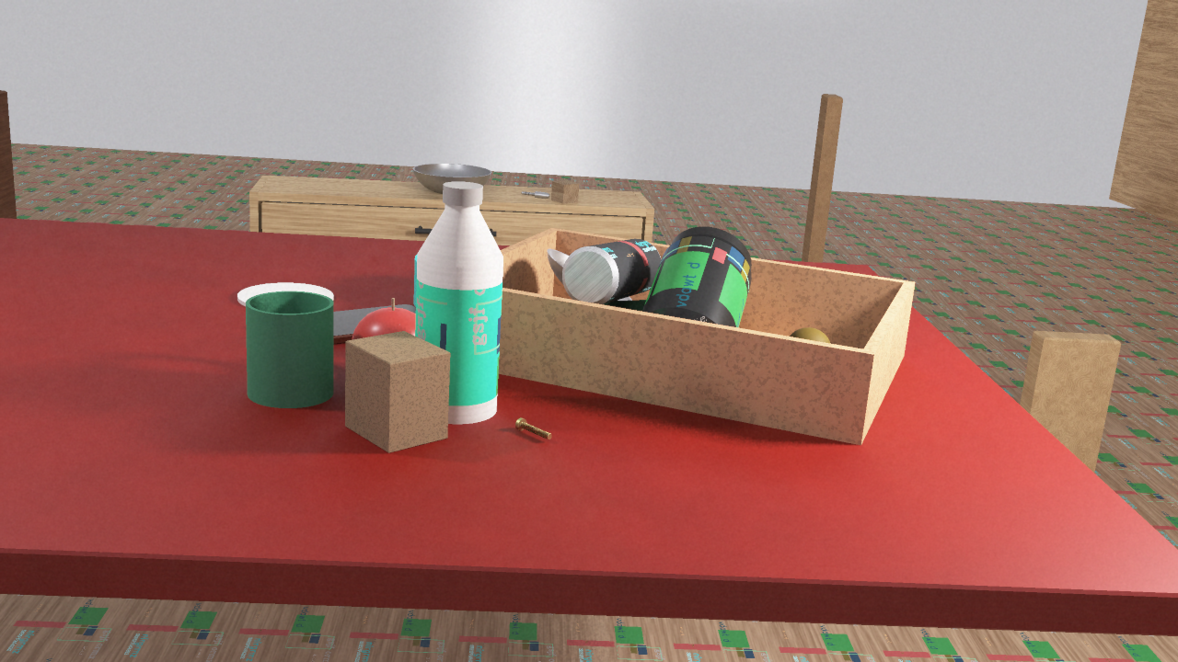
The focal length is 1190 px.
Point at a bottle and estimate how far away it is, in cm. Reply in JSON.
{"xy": [463, 301], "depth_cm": 89.0}
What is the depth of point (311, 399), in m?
0.93
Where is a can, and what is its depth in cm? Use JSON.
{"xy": [610, 270], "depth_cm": 103.0}
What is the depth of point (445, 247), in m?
0.89
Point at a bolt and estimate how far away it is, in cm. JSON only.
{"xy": [524, 425], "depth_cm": 91.0}
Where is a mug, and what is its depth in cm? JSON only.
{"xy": [290, 348], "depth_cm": 91.3}
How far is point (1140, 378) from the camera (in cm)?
316.5
